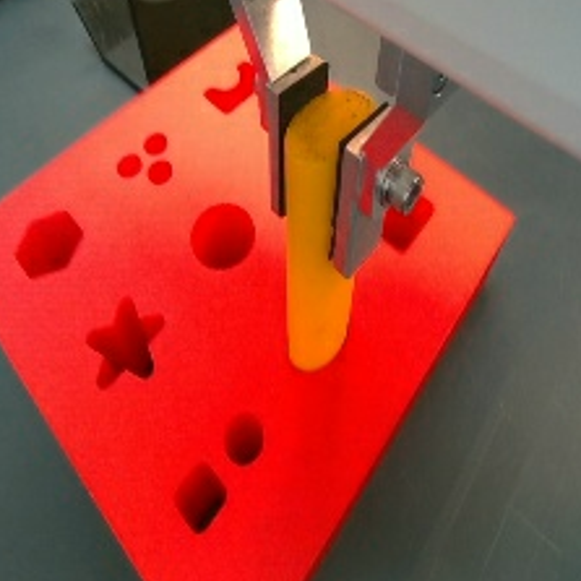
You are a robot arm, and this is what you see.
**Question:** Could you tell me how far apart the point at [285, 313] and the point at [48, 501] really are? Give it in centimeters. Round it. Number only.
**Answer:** 15

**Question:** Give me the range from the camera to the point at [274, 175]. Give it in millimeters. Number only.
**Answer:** 144

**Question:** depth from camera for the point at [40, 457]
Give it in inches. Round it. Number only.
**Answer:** 9

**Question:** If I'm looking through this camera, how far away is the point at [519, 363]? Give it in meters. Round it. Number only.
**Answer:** 0.25

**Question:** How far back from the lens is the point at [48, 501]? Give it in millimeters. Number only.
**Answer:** 212

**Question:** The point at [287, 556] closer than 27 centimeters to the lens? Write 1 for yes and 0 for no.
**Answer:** 1

